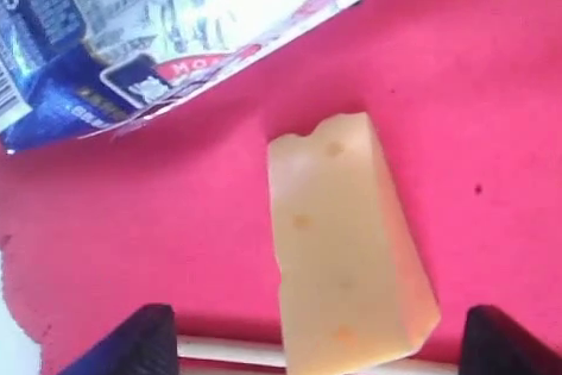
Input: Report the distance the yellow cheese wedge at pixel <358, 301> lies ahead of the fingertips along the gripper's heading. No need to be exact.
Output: 3 cm.
